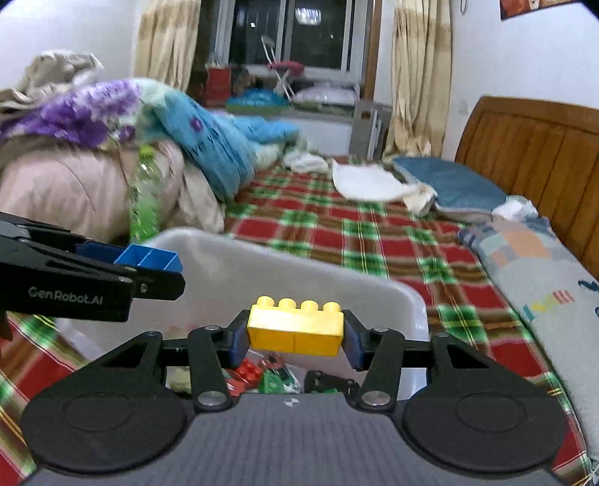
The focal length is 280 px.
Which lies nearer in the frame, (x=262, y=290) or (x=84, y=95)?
(x=262, y=290)

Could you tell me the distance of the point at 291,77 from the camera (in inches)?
83.90

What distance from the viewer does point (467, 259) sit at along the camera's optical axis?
0.571m

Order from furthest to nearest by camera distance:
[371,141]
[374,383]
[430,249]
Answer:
1. [371,141]
2. [430,249]
3. [374,383]

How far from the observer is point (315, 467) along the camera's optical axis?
0.037 m

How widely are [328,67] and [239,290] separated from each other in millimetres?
2618

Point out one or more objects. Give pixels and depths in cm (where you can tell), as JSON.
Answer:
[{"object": "white plastic bin", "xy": [262, 269], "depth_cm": 27.1}, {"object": "green drink bottle", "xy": [144, 198], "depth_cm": 42.5}, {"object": "yellow studded brick", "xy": [295, 329], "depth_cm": 12.1}, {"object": "blue brick", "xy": [149, 258]}]

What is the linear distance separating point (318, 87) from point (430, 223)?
6.062 ft

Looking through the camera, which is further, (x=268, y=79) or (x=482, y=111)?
(x=268, y=79)

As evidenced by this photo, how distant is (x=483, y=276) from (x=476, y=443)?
60.3 centimetres

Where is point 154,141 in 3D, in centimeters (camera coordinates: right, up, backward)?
(-28.1, 21.8, -47.6)

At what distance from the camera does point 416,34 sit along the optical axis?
4.459ft

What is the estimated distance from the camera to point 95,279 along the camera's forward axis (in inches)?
3.60

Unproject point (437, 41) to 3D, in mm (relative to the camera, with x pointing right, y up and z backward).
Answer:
(1023, 1515, -1389)

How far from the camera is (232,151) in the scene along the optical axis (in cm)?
63.5

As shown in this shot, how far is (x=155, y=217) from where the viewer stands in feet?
1.450

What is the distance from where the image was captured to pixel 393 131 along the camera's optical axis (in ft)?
5.616

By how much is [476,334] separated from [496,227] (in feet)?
1.259
